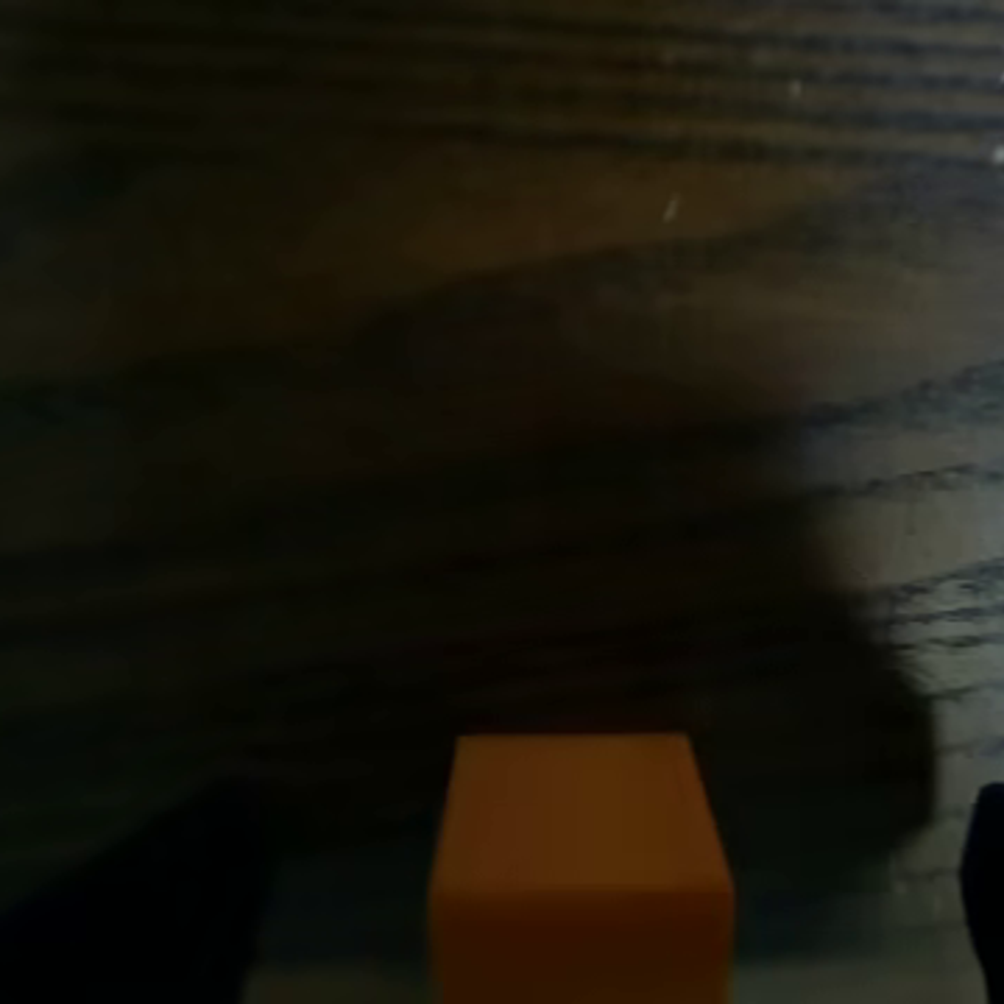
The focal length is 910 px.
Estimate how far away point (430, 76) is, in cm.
8.4
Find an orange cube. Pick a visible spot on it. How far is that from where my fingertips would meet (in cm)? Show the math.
Where the fingertips would meet: at (604, 838), depth ≈ 9.6 cm
Orange cube: at (581, 888), depth ≈ 7.4 cm
Forward = object depth - fingertip depth = 7.4 - 9.6 = -2.2 cm
Right of the fingertips ≈ -0.2 cm
Down from the fingertips ≈ -0.4 cm
Total distance = √(forward² + right² + down²) = √((-2.2)² + (-0.2)² + (-0.4)²) = 2.2 cm
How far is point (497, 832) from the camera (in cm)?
8.1
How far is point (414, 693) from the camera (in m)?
0.098
